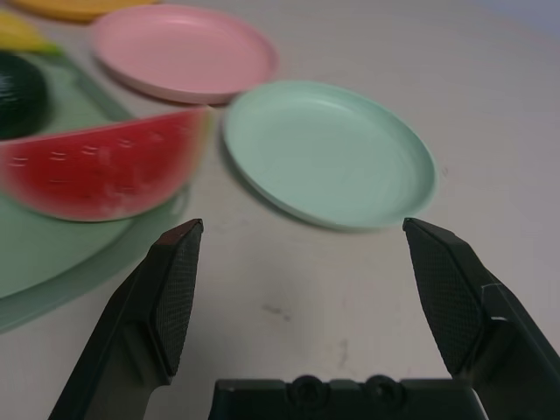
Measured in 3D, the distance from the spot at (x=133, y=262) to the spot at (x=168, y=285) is 0.13 m.
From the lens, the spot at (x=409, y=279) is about 0.25 m away.
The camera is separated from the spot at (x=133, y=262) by 0.21 m.
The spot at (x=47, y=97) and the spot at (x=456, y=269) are 0.30 m apart.
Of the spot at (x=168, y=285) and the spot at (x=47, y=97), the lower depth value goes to the spot at (x=168, y=285).
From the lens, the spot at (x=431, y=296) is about 0.10 m away.
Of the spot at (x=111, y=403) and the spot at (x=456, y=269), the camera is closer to the spot at (x=111, y=403).
